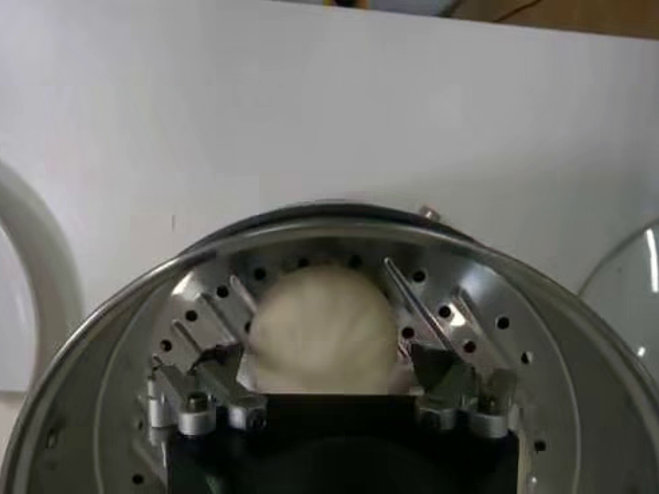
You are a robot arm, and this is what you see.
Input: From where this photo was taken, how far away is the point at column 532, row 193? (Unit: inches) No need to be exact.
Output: 15 inches
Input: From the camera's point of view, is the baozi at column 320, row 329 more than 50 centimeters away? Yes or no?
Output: No
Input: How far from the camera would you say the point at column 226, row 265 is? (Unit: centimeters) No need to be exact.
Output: 25 centimeters
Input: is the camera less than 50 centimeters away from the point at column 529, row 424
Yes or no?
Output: Yes
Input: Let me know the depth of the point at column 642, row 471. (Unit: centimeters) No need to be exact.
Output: 21 centimeters
